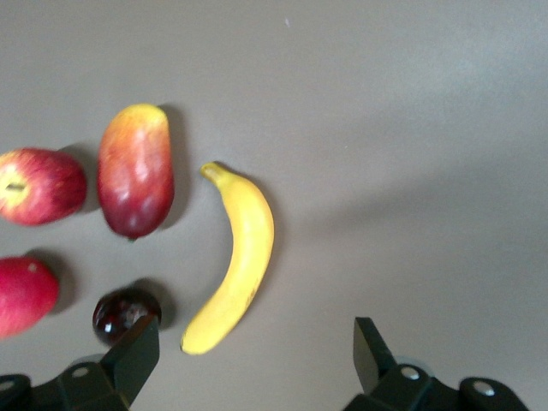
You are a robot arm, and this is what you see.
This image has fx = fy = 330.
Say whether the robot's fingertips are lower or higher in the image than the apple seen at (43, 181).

lower

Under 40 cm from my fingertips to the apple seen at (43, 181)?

yes

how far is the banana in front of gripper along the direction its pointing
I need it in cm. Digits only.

13.7

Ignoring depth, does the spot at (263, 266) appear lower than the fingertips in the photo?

no

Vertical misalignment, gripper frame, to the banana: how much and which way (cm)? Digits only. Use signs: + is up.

+5.3

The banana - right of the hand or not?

no

